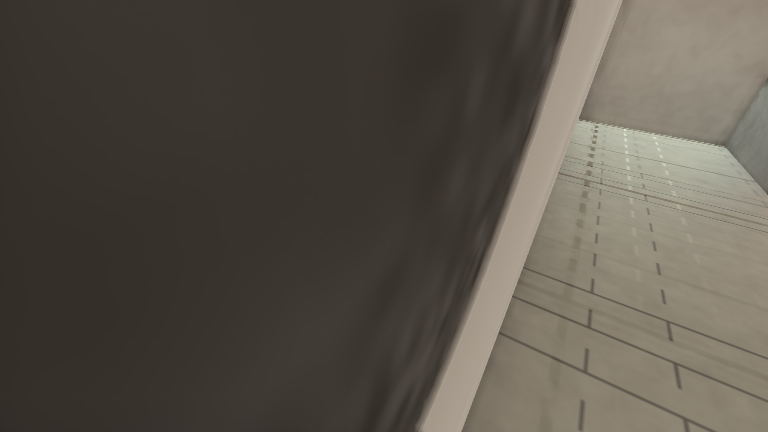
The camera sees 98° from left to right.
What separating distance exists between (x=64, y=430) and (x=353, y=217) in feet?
0.58

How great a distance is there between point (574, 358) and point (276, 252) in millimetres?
2464

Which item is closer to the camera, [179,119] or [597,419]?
[179,119]

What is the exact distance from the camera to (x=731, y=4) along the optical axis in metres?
5.45

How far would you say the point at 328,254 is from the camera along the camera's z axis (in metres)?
0.24

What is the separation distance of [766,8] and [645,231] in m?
5.10

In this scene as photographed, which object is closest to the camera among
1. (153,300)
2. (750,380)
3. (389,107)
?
(153,300)

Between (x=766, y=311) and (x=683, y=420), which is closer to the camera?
(x=683, y=420)

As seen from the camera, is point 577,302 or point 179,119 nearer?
point 179,119

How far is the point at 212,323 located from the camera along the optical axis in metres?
0.17

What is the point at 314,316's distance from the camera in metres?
0.25

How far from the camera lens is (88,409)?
0.12 m

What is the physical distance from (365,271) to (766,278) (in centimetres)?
429.7

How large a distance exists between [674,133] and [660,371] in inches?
253.94

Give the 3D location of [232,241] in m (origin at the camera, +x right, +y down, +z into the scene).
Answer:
(-0.072, 0.012, 0.159)

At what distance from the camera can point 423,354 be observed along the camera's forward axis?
0.71 m

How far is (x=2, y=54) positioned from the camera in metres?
0.08

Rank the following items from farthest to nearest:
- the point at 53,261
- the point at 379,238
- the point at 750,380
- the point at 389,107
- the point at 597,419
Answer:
the point at 750,380 → the point at 597,419 → the point at 379,238 → the point at 389,107 → the point at 53,261

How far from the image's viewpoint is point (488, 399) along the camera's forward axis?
185.5 cm

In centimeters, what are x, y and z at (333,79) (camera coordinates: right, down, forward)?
(-2.8, -7.5, 18.4)

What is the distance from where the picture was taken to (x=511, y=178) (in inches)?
41.87

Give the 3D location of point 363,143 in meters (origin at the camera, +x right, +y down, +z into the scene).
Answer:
(-0.014, -0.050, 0.232)

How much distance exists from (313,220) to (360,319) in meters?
0.16
